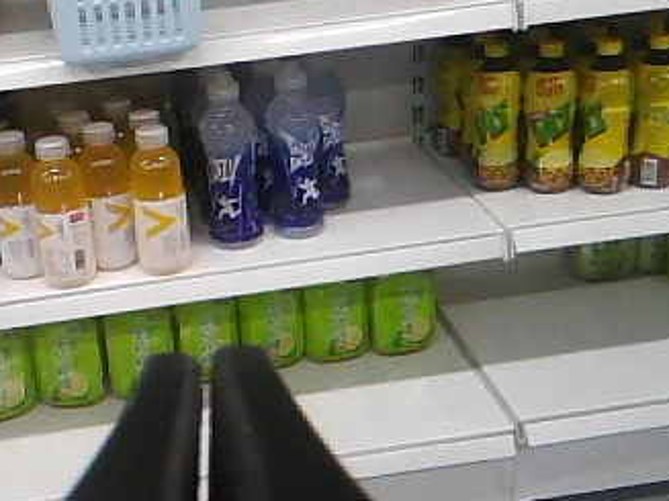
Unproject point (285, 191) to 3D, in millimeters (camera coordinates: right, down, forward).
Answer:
(-63, -76, 1310)

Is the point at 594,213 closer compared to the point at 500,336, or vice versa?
the point at 594,213

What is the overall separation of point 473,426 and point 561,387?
5.81 inches

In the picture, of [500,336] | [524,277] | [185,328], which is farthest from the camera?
[524,277]

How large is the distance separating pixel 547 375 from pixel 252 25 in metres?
0.67

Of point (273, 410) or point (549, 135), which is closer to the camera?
point (273, 410)

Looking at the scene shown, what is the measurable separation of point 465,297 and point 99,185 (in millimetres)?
706

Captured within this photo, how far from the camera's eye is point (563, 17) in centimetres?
122.0

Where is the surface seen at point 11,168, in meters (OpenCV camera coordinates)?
(-0.389, -0.097, 1.183)

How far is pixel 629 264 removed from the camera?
1742 millimetres

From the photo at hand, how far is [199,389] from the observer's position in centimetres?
10.8

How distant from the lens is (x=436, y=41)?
1.53 metres

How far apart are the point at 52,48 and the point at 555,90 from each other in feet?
2.15

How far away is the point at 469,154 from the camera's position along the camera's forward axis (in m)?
1.48

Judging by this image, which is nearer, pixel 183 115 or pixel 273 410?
pixel 273 410

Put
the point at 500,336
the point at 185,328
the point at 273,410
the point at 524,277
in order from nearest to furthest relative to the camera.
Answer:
1. the point at 273,410
2. the point at 185,328
3. the point at 500,336
4. the point at 524,277

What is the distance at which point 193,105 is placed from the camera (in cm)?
134.2

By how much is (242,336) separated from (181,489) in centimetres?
141.3

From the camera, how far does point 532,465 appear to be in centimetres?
143.8

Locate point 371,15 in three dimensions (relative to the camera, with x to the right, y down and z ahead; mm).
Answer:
(44, -274, 1176)

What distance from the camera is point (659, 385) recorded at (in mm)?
1470

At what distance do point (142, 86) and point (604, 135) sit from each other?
613mm

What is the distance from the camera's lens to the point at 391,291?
4.888 feet
